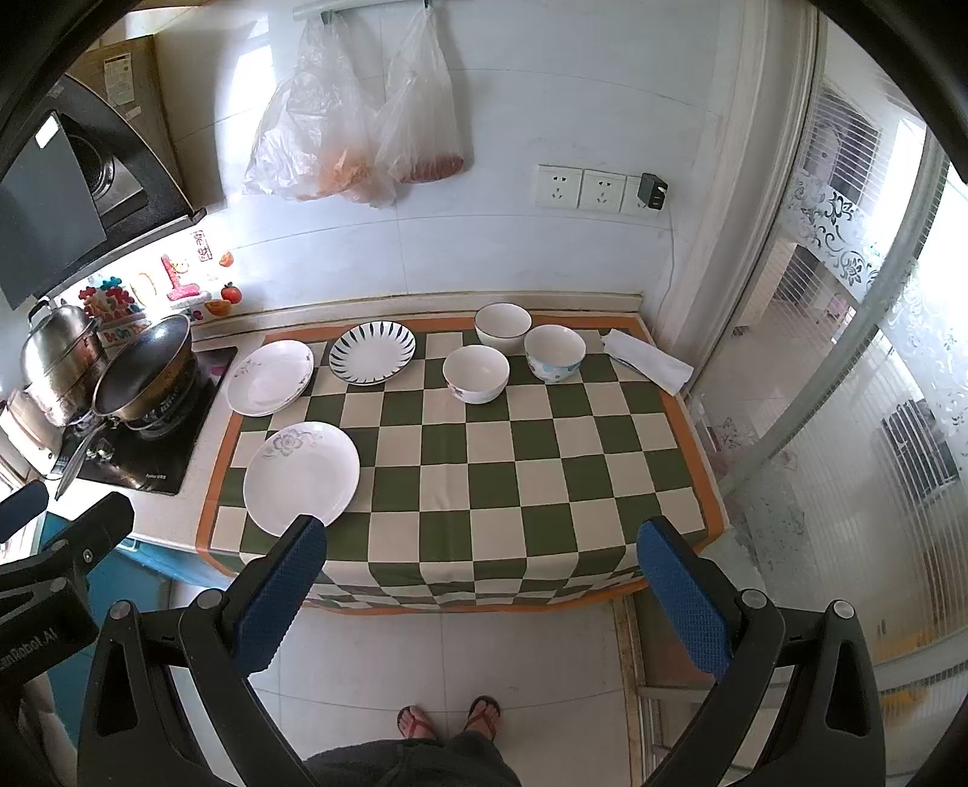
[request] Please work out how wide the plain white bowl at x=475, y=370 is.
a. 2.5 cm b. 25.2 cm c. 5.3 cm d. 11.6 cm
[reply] d
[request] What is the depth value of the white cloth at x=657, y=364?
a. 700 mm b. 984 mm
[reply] a
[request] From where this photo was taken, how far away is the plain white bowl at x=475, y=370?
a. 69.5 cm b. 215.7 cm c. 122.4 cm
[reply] a
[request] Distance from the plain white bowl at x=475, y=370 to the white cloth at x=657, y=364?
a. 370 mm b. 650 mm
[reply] a
